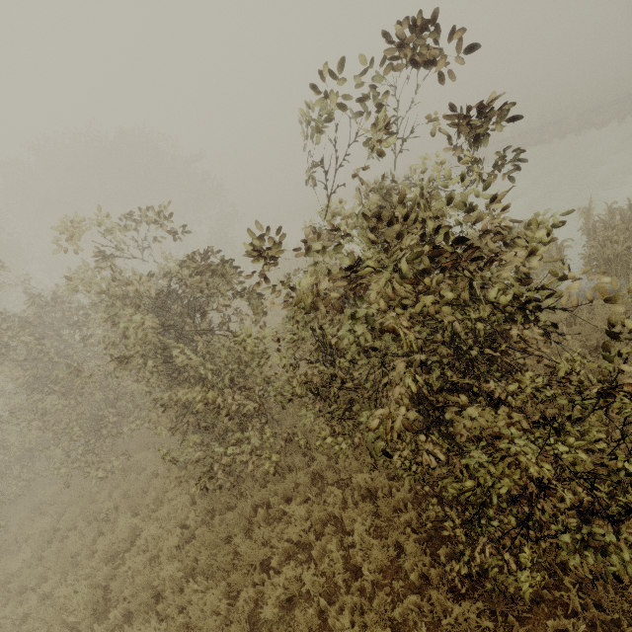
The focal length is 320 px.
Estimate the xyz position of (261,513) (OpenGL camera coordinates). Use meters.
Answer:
(-1.31, -4.71, -7.55)

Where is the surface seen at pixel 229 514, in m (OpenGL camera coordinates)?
(-1.98, -4.55, -7.23)

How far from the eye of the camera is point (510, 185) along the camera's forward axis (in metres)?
24.6

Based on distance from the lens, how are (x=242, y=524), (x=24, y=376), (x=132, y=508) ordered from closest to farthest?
(x=242, y=524) < (x=24, y=376) < (x=132, y=508)

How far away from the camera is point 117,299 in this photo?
5.86 m

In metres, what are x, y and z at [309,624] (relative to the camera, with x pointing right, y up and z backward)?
(-0.11, -5.40, -5.53)

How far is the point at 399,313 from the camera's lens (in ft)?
11.4

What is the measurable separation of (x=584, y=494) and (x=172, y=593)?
8112mm

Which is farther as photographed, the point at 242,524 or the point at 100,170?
the point at 100,170

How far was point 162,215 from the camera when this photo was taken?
5.71 m

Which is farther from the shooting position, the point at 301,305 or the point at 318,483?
the point at 318,483

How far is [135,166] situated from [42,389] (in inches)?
982

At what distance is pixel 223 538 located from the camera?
24.6 ft

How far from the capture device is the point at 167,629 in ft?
20.2

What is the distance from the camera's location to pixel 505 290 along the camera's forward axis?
384 cm

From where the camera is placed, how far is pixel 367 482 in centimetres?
707

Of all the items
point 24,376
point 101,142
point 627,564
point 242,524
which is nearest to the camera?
point 627,564

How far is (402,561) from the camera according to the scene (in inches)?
225

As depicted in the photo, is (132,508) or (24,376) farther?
(132,508)

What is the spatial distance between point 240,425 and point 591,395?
21.5 feet
